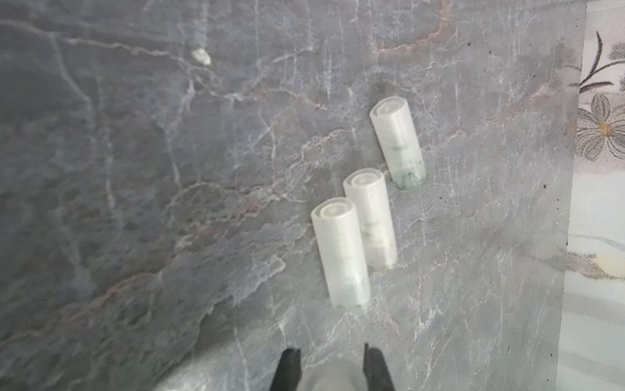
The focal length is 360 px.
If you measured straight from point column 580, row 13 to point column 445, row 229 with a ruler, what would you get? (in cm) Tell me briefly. Around 43.6 cm.
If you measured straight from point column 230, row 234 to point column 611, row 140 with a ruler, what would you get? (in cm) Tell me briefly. Around 67.3 cm.
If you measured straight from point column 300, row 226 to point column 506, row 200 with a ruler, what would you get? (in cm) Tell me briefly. Around 23.0 cm.
